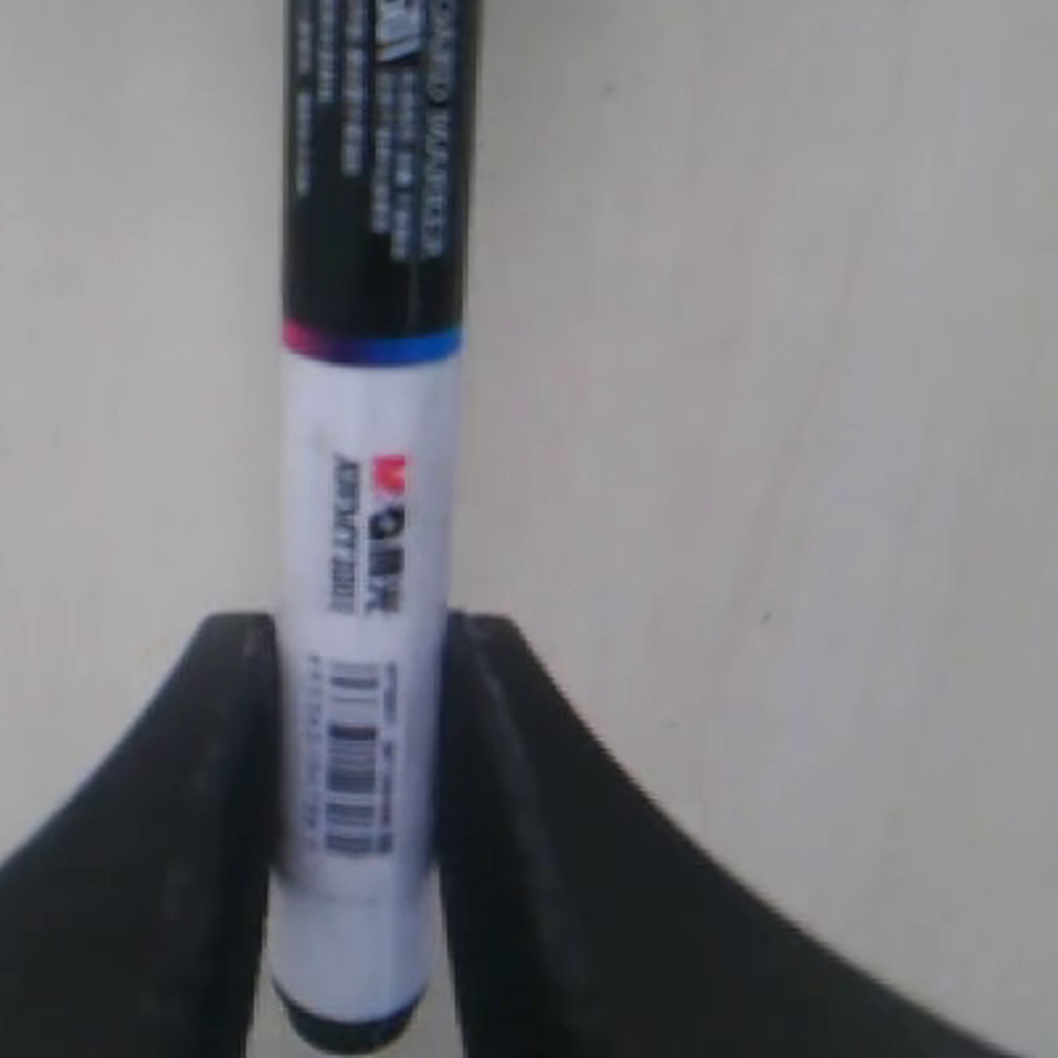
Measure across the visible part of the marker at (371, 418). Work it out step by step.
Real size ≈ 1.3 cm
Opposite edges: (283, 415), (455, 422)
Size in the image = sqrt((455 - 283)^2 + (422 - 415)^2) = 172 px
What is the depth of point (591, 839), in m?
0.08
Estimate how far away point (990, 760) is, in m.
0.15
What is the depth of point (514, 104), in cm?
13.1
